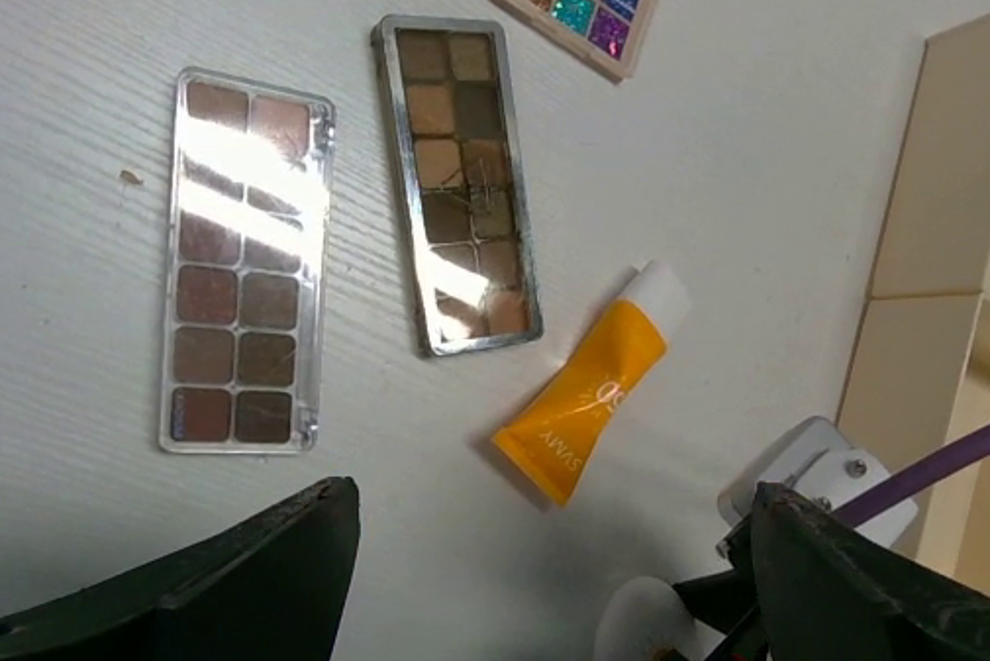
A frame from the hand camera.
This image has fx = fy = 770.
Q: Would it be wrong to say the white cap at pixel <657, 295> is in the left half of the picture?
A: yes
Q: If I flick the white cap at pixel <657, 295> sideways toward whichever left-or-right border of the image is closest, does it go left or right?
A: right
